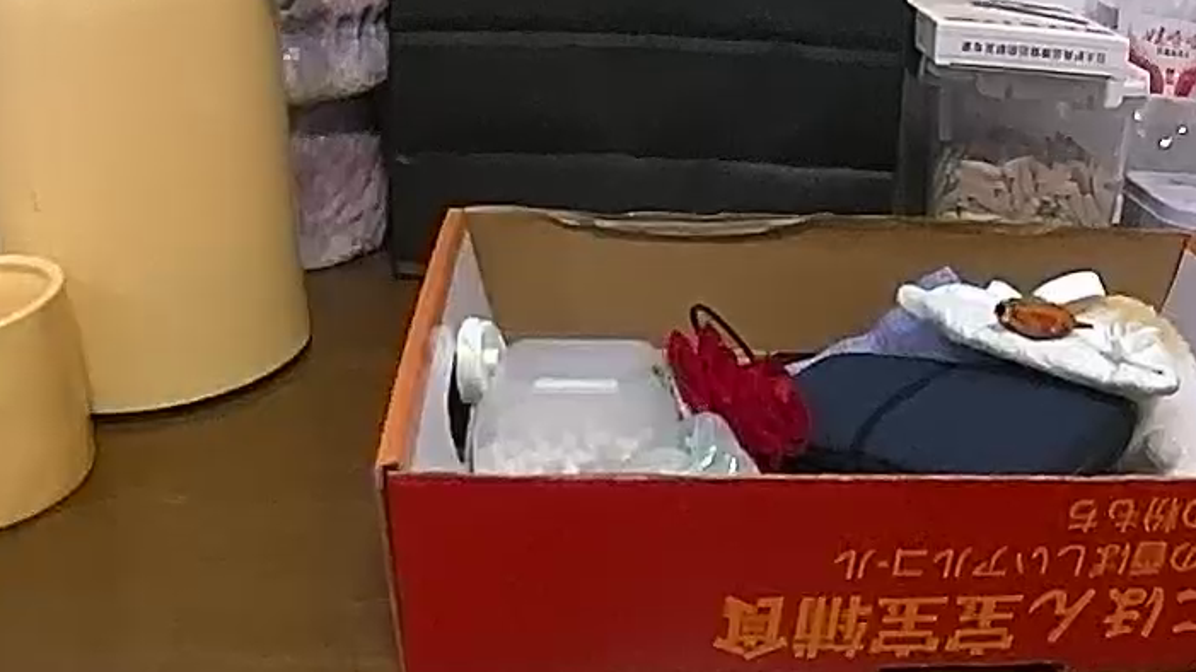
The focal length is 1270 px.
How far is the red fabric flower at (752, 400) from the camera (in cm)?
41.1
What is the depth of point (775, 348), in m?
0.55
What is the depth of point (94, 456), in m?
0.47
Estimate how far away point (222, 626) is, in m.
0.39
